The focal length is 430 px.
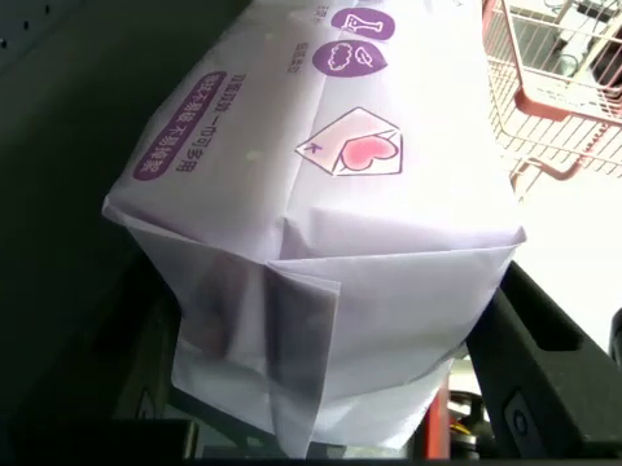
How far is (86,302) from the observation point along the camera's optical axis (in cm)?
19.2

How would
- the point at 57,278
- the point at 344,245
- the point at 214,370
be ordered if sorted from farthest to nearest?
the point at 57,278 > the point at 214,370 > the point at 344,245

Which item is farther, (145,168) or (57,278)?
(57,278)

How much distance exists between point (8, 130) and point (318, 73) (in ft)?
0.718

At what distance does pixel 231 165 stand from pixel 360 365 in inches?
2.04

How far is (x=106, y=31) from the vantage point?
308 mm

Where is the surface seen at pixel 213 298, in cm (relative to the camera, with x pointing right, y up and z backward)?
(-2.0, -1.3, -8.5)

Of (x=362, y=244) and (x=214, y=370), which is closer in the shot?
(x=362, y=244)

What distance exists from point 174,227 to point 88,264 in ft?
0.491

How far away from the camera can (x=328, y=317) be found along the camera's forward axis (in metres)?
0.078

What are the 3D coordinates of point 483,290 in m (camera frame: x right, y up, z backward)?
(0.033, -0.011, -0.084)

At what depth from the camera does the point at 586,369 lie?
78 mm

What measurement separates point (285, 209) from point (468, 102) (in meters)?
0.056

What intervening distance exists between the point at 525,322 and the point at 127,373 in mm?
80

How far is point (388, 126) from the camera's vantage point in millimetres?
94

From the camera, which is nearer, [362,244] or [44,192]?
[362,244]

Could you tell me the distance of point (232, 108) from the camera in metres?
0.099

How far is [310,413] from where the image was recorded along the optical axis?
10.3 centimetres

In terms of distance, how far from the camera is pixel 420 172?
0.281 feet

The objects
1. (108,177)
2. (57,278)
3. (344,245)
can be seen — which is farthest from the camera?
(108,177)

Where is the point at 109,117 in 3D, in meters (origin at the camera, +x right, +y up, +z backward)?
(-0.126, 0.072, -0.258)

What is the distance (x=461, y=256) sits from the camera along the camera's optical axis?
7.7cm

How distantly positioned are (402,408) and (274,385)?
0.117 ft
